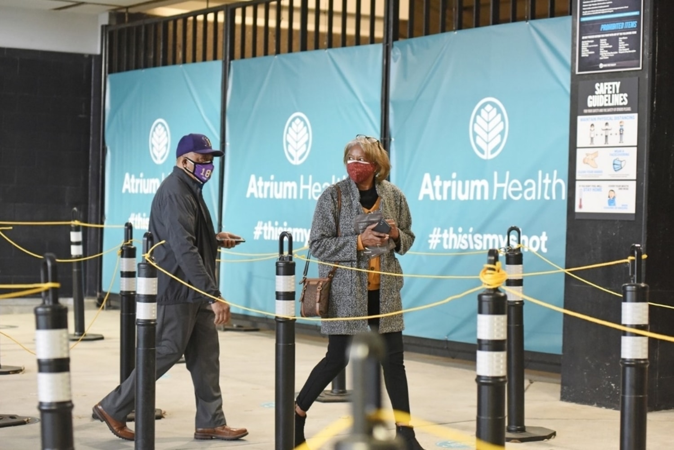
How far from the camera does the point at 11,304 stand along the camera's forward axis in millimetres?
13758

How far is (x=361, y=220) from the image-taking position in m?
5.69

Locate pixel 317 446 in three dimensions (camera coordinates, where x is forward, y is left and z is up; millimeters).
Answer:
(5293, 93, -1073)

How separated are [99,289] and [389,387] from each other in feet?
31.3

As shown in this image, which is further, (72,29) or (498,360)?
(72,29)

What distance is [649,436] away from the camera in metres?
6.63

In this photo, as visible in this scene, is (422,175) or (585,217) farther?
(422,175)

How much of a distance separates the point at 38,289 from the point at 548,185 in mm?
5406

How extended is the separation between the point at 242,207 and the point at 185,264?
589 centimetres

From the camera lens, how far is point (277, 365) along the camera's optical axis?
5621 mm

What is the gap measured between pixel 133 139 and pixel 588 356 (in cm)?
786

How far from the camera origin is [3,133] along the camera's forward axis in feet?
45.4

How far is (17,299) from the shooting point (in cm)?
1394

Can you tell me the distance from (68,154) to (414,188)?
246 inches

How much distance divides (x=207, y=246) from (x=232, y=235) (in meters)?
0.31

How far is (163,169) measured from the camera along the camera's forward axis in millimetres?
13148

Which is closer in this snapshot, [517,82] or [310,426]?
[310,426]

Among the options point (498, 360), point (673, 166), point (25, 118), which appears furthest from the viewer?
point (25, 118)

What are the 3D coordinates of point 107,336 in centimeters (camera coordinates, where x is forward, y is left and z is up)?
(1145, 241, -117)

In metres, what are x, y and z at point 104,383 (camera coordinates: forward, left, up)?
(8.39, 1.79, -1.22)

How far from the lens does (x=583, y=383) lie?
25.1 feet

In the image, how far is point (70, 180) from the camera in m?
14.5

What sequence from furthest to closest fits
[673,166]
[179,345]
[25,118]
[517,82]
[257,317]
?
[25,118] > [257,317] > [517,82] > [673,166] > [179,345]
